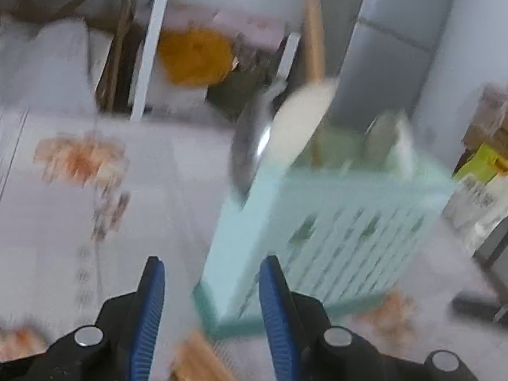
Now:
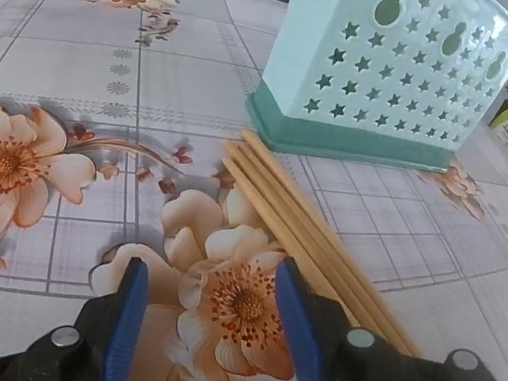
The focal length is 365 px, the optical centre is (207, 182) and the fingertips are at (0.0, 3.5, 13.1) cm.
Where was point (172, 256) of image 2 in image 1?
out of view
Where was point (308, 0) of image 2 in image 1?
[232, 230]
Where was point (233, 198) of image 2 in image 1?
out of view
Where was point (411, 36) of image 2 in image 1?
[327, 242]
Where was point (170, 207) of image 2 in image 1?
out of view
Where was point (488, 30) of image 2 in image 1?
[406, 206]
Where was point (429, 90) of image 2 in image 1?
[352, 266]
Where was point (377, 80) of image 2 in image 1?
[300, 278]
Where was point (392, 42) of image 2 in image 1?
[310, 252]
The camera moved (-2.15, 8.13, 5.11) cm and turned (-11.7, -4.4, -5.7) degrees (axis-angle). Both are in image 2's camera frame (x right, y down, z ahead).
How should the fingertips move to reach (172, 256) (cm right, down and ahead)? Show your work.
Same point in image 1: out of view, so can't triangulate
Depth by eye ≈ 14.0 cm
Right of the camera = (x - centre x) × depth / focal length = (172 - 207) × 14.0 / 365 = -1.3 cm
Down from the camera = (y - centre y) × depth / focal length = (256 - 182) × 14.0 / 365 = 2.8 cm
From the fingertips = (right, down, depth) - fingertips = (-1.3, 2.8, 14.0) - (0.0, 3.5, 13.1) = (-1.3, -0.7, 0.9) cm
Between the fingers? maybe
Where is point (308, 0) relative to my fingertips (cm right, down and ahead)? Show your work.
Same point in image 1: (232, 230)
Lens distortion: too large to triangulate
Depth by eye ≈ 16.9 cm
Right of the camera ≈ 5.3 cm
Down from the camera ≈ -9.5 cm
From the fingertips = (right, down, depth) - fingertips = (5.3, -9.5, 16.9) - (0.0, 3.5, 13.1) = (5.3, -13.0, 3.8) cm
Between the fingers? no
